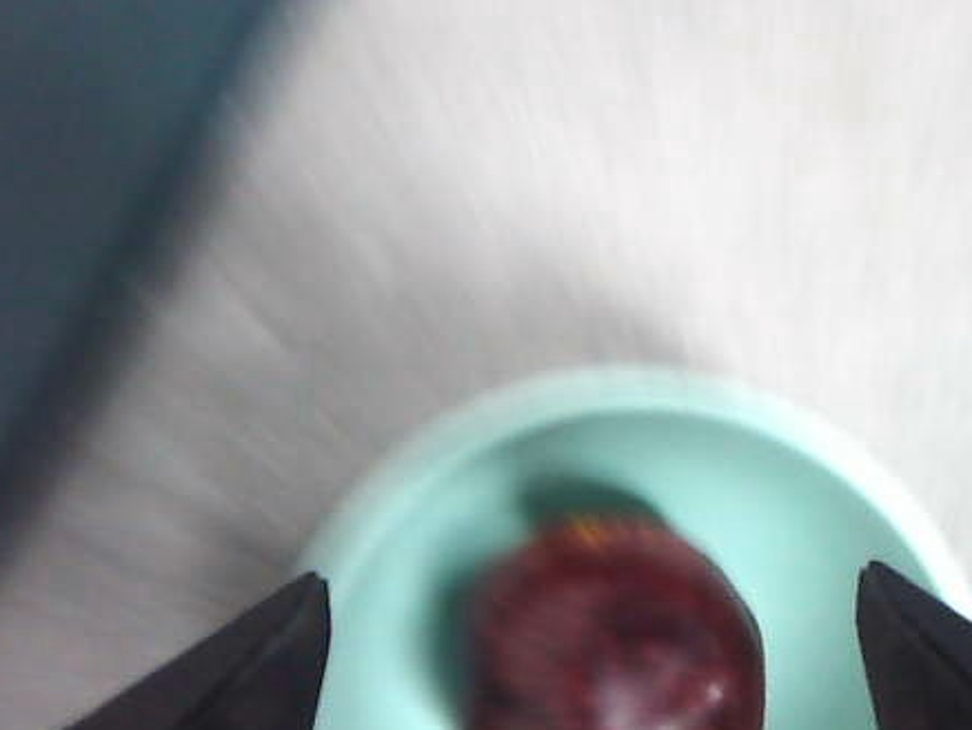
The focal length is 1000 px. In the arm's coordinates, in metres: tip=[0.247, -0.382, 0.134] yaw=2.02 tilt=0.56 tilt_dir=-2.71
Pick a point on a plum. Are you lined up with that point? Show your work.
Plum: pixel (615, 693)
Where the gripper would land: (602, 585)
Gap right in the image ~ 0.002 m
Gap up in the image ~ -0.017 m
Image right, in the arm's axes = (cos(yaw), sin(yaw)) = (cos(2.02), sin(2.02)) = (-0.434, 0.901)
Image up, in the arm's axes = (-sin(yaw), cos(yaw)) = (-0.901, -0.434)
Move = gap right * image right + gap up * image up = 0.002 * (-0.434, 0.901) + (-0.017) * (-0.901, -0.434) = (0.014, 0.009) m
Goal = tip + move = (0.247, -0.382) + (0.014, 0.009) = (0.261, -0.373) m
Length of the move = sqrt(0.014**2 + 0.009**2) = 0.017 m
Lined up (within 0.02 m)? 0.017 < 0.02, so yes
